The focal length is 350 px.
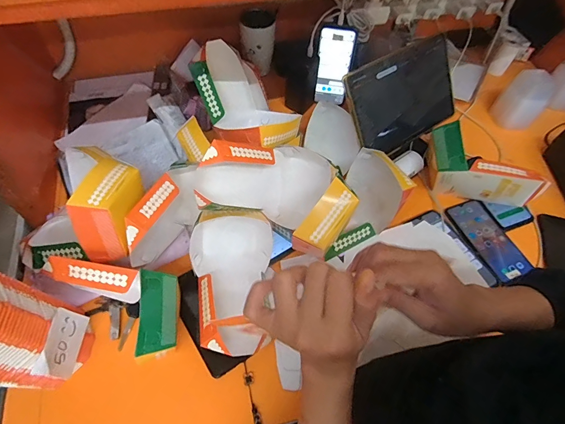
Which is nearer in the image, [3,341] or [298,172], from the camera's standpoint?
[3,341]

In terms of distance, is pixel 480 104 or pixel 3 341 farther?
pixel 480 104

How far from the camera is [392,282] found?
0.267 meters

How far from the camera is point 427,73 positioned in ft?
2.270

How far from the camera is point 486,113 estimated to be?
822 millimetres

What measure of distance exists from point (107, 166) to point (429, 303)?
0.440 metres

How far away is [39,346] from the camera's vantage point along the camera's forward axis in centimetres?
41.5

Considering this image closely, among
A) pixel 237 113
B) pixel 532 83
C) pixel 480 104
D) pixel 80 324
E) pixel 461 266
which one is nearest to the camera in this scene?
pixel 80 324

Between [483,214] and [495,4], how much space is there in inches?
22.42

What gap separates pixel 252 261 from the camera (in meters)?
0.607

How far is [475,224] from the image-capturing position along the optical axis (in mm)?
638

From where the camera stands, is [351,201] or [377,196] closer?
[351,201]

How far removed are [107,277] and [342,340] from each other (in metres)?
0.351

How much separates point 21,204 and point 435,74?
779 millimetres

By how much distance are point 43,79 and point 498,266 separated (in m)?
0.971

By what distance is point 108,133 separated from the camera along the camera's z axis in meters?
0.718

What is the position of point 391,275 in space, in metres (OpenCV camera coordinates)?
(0.083, 0.049, 0.267)

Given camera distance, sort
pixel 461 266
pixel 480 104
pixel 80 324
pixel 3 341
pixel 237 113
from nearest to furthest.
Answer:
pixel 3 341
pixel 80 324
pixel 461 266
pixel 237 113
pixel 480 104

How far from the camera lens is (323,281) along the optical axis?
0.226m

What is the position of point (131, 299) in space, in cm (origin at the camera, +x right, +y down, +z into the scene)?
(-23.0, 13.3, 52.7)

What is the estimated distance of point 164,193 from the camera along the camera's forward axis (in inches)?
20.37

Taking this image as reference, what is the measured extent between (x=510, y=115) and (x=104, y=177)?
0.816 metres

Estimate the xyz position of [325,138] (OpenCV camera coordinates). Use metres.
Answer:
(0.087, -0.149, 0.706)
